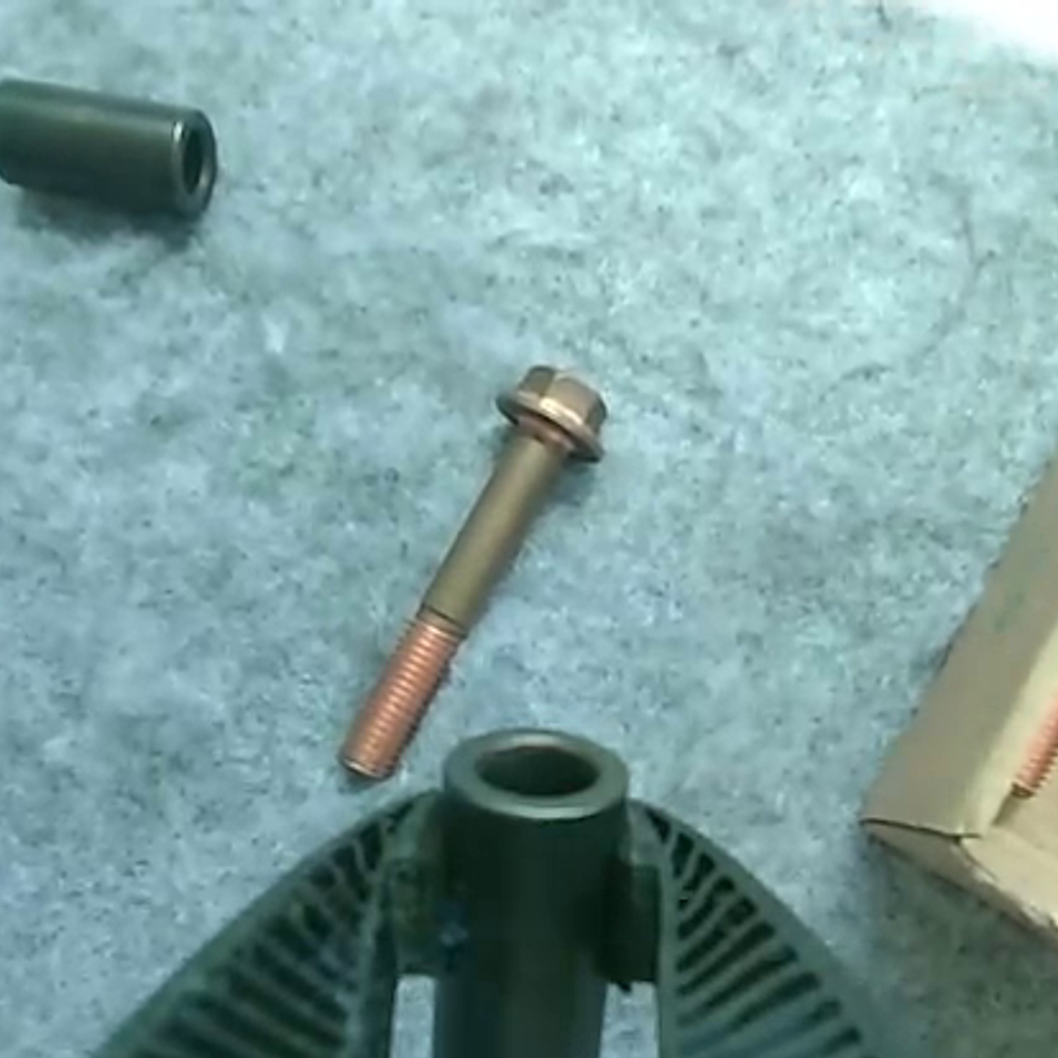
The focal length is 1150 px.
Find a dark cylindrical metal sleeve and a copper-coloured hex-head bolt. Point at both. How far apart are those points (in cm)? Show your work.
Dark cylindrical metal sleeve: pixel (113, 152), depth ~ 19.7 cm
Copper-coloured hex-head bolt: pixel (555, 415), depth ~ 19.2 cm
Gap in the image plane ~ 8.8 cm
Depth gap = 19.7 - 19.2 = 0.5 cm
Distance = sqrt(gap in the image plane**2 + depth gap**2) = sqrt(8.8**2 + 0.5**2) = 8.8 cm
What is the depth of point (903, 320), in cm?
21.1
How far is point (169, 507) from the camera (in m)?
0.203
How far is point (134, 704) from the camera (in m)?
0.197
